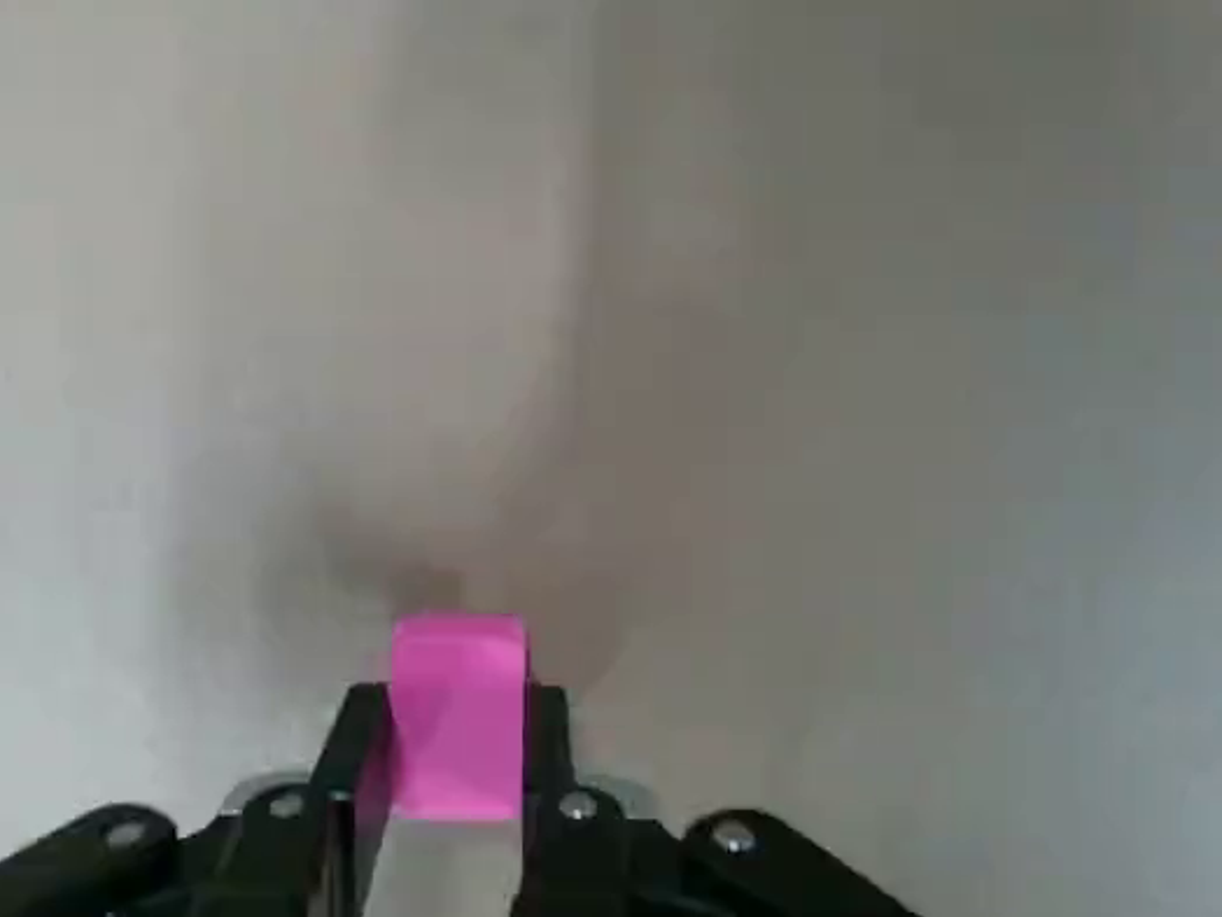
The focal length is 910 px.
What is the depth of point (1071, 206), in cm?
16.0
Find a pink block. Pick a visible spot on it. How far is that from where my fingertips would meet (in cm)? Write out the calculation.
Where the fingertips would meet: pixel (460, 733), depth ~ 15.6 cm
Pink block: pixel (460, 666), depth ~ 14.8 cm
Ahead = object depth - fingertip depth = 14.8 - 15.6 = -0.8 cm
Right of the fingertips ~ 0.1 cm
Down from the fingertips ~ -1.4 cm
Total distance = sqrt(ahead**2 + right**2 + down**2) = sqrt((-0.8)**2 + 0.1**2 + (-1.4)**2) = 1.6 cm
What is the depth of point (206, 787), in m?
0.179
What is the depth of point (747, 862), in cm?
9.7
